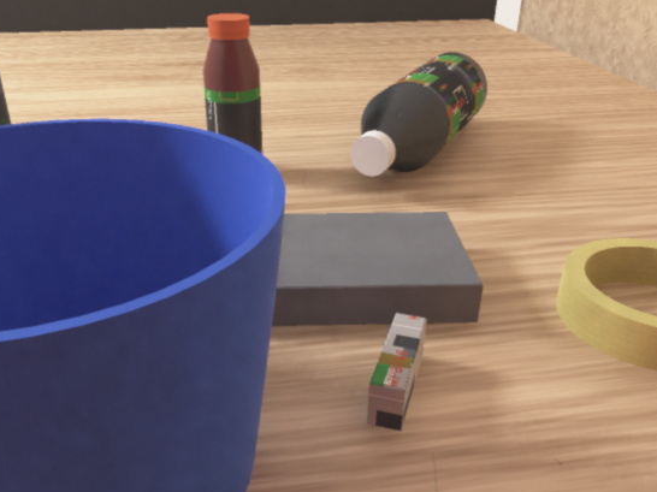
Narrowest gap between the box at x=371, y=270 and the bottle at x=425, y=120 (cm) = 6.8 centimetres
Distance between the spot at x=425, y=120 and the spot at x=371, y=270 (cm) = 19.2 centimetres
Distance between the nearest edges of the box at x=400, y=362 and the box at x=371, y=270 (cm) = 2.3 centimetres
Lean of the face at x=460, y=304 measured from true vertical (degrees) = 0 deg
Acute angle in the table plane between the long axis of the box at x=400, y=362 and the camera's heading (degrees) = 16 deg
